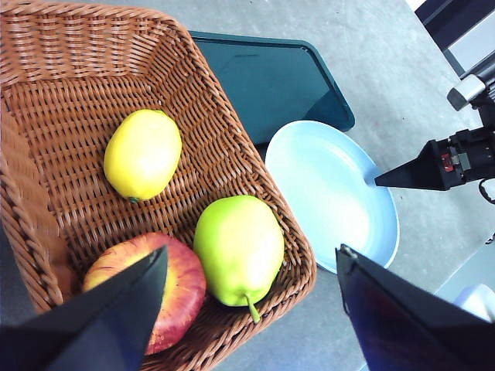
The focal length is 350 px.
If this image were projected onto a thin screen and watched from behind the screen, would the green fruit @ (239, 248) appear to the left or right of the lemon?
left
Suppose the lemon gets nudged to the left in the picture; would it end up more centred?
no
